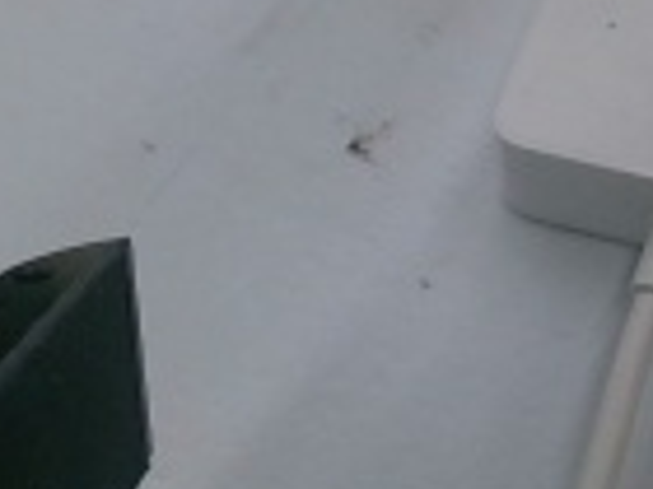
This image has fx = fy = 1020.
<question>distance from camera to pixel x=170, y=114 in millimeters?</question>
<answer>Looks like 281 millimeters.</answer>
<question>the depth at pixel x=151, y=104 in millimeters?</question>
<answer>I'd say 284 millimeters.</answer>
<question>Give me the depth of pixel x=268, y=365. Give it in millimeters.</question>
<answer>235 millimeters or so.</answer>
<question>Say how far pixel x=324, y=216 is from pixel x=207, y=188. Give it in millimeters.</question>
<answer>Roughly 33 millimeters.</answer>
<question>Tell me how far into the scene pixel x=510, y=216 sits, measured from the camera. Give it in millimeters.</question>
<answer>I'd estimate 239 millimeters.</answer>
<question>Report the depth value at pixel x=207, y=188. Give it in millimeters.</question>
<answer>Roughly 265 millimeters.</answer>
